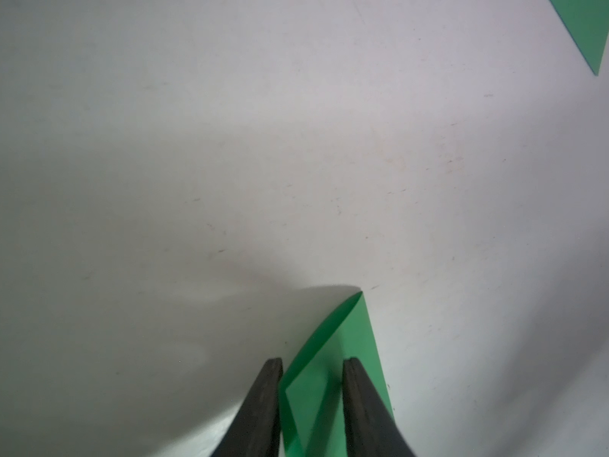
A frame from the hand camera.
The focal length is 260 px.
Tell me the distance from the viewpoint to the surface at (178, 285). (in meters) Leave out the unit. 0.093
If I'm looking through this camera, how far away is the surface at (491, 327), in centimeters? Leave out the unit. 15.5
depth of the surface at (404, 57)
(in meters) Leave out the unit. 0.126
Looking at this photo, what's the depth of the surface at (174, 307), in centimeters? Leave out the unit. 9.3
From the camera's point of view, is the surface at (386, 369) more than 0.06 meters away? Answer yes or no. Yes.
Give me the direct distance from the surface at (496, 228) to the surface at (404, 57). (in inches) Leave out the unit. 4.3
